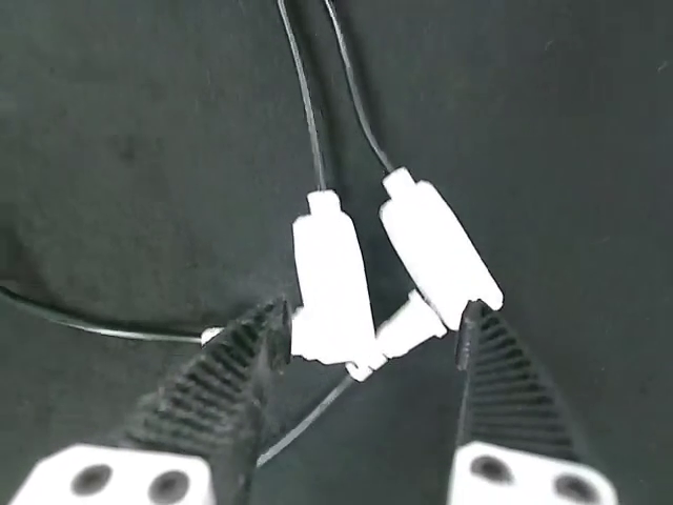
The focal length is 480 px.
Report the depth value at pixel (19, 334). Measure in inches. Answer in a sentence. Pixel (19, 334) is at a depth of 7.0 in.
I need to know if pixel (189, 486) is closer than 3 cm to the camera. No
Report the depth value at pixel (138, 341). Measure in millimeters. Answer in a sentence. From where the picture was taken, pixel (138, 341) is about 183 mm away.
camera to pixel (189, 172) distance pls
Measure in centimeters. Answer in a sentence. Pixel (189, 172) has a depth from the camera of 17.9 cm.
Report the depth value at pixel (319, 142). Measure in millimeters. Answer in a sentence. The depth of pixel (319, 142) is 183 mm.
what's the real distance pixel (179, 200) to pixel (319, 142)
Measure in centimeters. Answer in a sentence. The distance separating pixel (179, 200) and pixel (319, 142) is roughly 5.7 cm.
